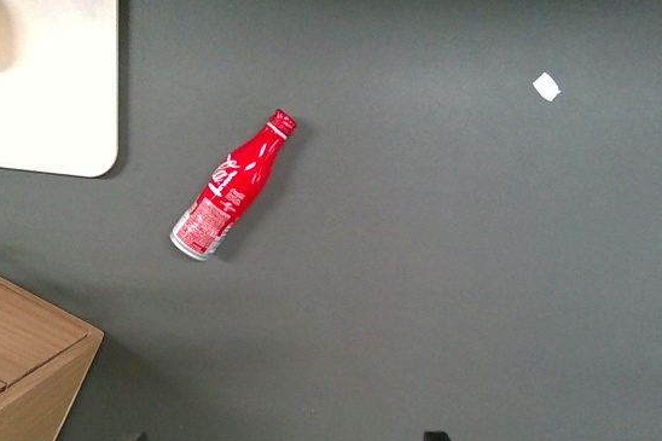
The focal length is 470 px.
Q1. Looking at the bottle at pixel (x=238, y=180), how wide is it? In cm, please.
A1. 5.1 centimetres wide.

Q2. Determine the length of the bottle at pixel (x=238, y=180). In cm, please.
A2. 18.4 centimetres end to end.

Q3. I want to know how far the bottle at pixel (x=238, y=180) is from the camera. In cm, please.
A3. Its depth is about 49.3 centimetres.

